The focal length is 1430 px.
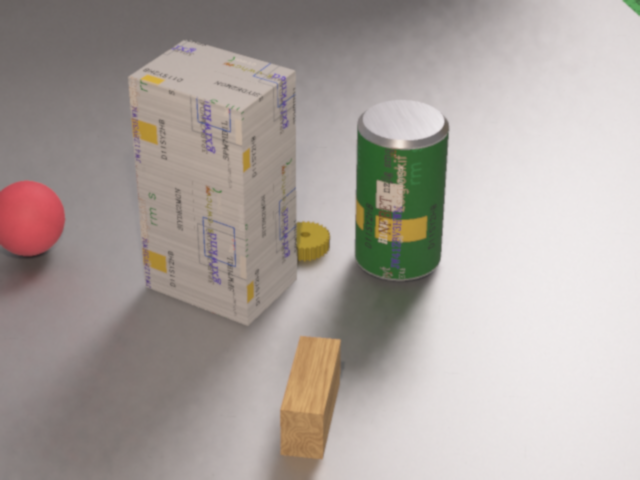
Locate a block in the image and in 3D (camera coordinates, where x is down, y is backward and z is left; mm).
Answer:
[310, 397], at (99, -902, 6)

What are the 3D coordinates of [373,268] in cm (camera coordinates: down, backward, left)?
(2.1, -106.5, -4.0)

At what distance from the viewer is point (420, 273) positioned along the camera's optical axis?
3.493 feet

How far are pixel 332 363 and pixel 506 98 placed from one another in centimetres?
45.7

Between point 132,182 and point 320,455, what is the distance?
365 mm

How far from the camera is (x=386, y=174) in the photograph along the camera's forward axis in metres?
1.01

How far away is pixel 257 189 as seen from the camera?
974 mm

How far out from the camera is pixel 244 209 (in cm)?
96.7

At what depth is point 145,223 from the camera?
1027mm

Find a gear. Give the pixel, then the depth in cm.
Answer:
(312, 240), 109.3 cm

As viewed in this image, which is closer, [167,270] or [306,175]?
[167,270]

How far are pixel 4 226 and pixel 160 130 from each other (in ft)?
0.55

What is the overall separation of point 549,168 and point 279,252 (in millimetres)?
289

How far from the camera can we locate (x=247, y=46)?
4.552 ft

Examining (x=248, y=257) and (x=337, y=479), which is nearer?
(x=337, y=479)

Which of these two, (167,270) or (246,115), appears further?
(167,270)

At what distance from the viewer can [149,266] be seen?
1048 mm

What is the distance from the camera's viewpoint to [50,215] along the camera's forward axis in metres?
1.07

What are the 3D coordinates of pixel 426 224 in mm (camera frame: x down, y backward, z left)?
(-11, -1042, -77)
